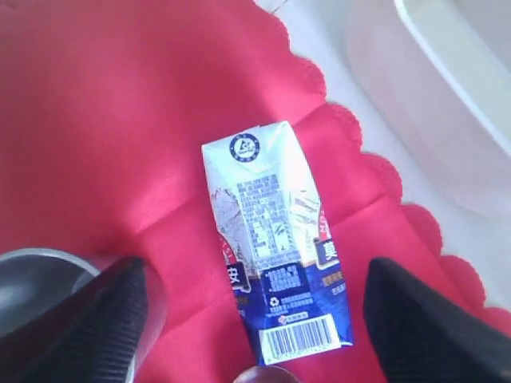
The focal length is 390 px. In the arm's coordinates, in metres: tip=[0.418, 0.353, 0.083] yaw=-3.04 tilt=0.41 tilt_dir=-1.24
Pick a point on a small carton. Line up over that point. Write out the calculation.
Small carton: at (275, 284)
Going straight down, the gripper lands at: (266, 259)
Offset right in the picture ≈ 0.004 m
Offset up in the picture ≈ -0.010 m
Picture right, in the arm's axes = (cos(yaw), sin(yaw)) = (cos(-3.04), sin(-3.04)) = (-0.995, -0.101)
Picture up, in the arm's axes = (-sin(yaw), cos(yaw)) = (0.101, -0.995)
Move = offset right · picture right + offset up · picture up = 0.004 · (-0.995, -0.101) + (-0.010) · (0.101, -0.995) = (-0.005, 0.010) m
New position = tip + move = (0.418, 0.353) + (-0.005, 0.010) = (0.413, 0.363) m
Length of the move = √((-0.005)² + 0.010²) = 0.011 m
Lined up before the move (within 0.02 m)? 0.011 < 0.02, so yes
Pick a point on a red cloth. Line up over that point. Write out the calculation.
Red cloth: at (96, 128)
Going straight down, the gripper lands at: (266, 259)
Offset right in the picture ≈ -0.101 m
Offset up in the picture ≈ 0.064 m
Picture right, in the arm's axes = (cos(yaw), sin(yaw)) = (cos(-3.04), sin(-3.04)) = (-0.995, -0.101)
Picture up, in the arm's axes = (-sin(yaw), cos(yaw)) = (0.101, -0.995)
Move = offset right · picture right + offset up · picture up = -0.101 · (-0.995, -0.101) + 0.064 · (0.101, -0.995) = (0.107, -0.053) m
New position = tip + move = (0.418, 0.353) + (0.107, -0.053) = (0.525, 0.300) m
Length of the move = √(0.107² + (-0.053)²) = 0.119 m
Lined up before the move (within 0.02 m)? 0.119 ≥ 0.02, so no
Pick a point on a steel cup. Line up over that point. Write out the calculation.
Steel cup: at (36, 275)
Going straight down, the gripper lands at: (266, 259)
Offset right in the picture ≈ -0.115 m
Offset up in the picture ≈ -0.014 m
Picture right, in the arm's axes = (cos(yaw), sin(yaw)) = (cos(-3.04), sin(-3.04)) = (-0.995, -0.101)
Picture up, in the arm's axes = (-sin(yaw), cos(yaw)) = (0.101, -0.995)
Move = offset right · picture right + offset up · picture up = -0.115 · (-0.995, -0.101) + (-0.014) · (0.101, -0.995) = (0.113, 0.026) m
New position = tip + move = (0.418, 0.353) + (0.113, 0.026) = (0.531, 0.379) m
Length of the move = √(0.113² + 0.026²) = 0.116 m
Lined up before the move (within 0.02 m)? 0.116 ≥ 0.02, so no
